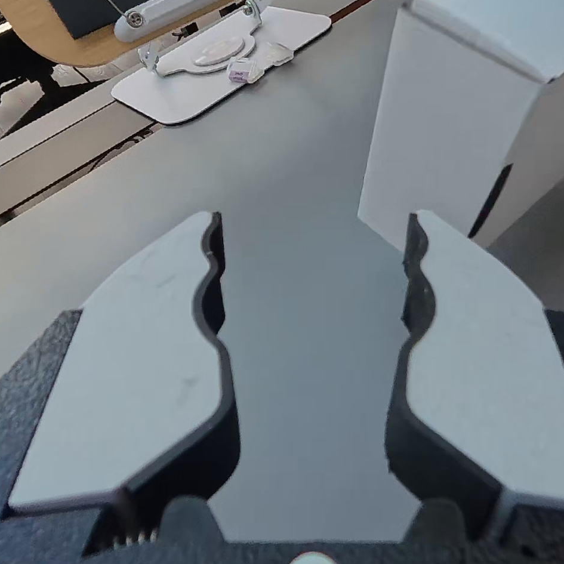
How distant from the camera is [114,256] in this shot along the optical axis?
358 millimetres

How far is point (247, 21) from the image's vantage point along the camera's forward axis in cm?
56.4

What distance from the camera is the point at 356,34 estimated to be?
478 mm

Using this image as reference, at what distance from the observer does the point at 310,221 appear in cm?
32.0
